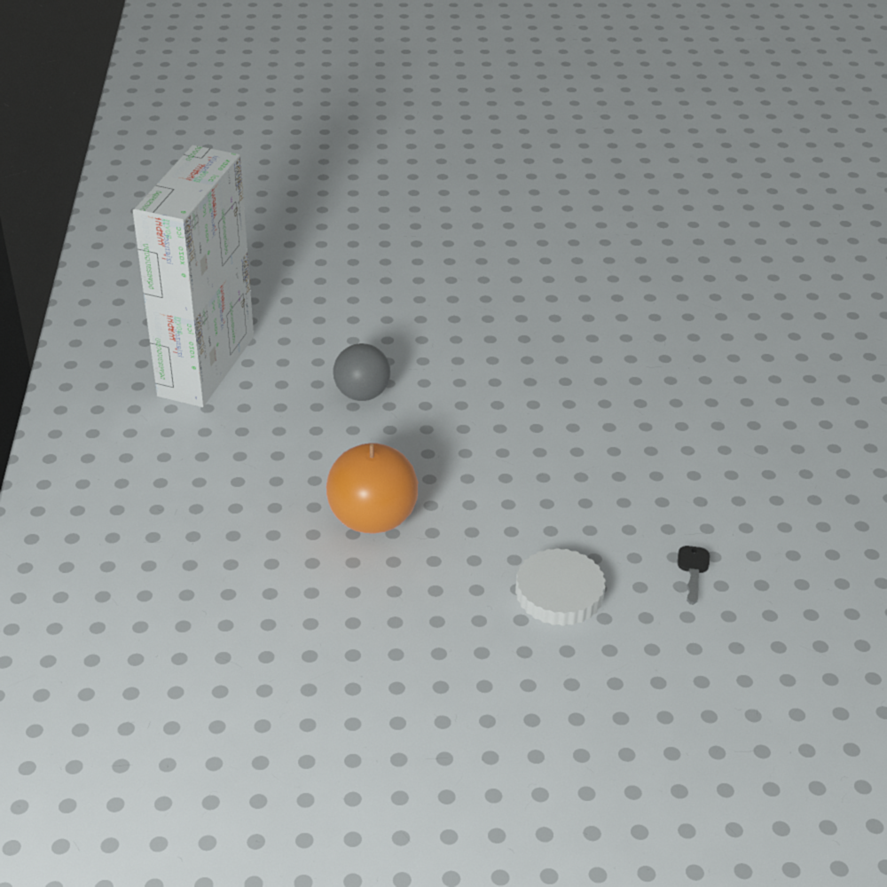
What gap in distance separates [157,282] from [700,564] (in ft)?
1.38

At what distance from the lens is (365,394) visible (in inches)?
44.27

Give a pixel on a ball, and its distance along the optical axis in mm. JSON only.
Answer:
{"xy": [361, 372], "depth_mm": 1116}

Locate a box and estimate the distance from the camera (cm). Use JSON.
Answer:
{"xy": [195, 273], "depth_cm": 106.6}

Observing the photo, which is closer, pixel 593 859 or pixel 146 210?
pixel 593 859

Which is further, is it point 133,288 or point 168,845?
point 133,288

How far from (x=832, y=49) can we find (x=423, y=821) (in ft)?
3.43

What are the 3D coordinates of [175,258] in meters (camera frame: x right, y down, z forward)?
(-0.184, -0.127, 1.051)

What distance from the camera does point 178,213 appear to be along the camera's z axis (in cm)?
103.3

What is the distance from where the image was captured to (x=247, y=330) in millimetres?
1186

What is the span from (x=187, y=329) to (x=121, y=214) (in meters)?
0.28

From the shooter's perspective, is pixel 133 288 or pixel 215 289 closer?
pixel 215 289

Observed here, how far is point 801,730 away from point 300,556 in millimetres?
341

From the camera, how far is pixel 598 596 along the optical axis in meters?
0.98

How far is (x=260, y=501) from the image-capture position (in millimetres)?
1061

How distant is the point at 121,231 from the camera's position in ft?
4.30

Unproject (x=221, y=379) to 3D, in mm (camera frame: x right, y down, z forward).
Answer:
(-168, -49, 1156)

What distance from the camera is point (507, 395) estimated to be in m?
1.16

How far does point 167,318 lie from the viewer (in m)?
1.09
